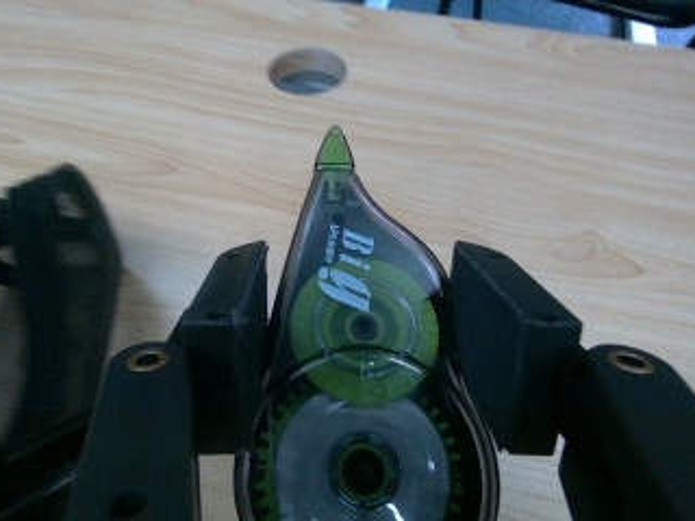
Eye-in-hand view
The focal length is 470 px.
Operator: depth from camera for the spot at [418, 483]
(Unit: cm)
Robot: 7.8
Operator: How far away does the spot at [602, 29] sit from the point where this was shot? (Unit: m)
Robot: 1.326
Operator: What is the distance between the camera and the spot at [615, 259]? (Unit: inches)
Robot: 8.7
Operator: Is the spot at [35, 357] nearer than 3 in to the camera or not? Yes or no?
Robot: No.
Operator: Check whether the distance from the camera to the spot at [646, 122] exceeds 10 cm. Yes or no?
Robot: Yes.
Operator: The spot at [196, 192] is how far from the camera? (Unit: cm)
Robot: 23.8
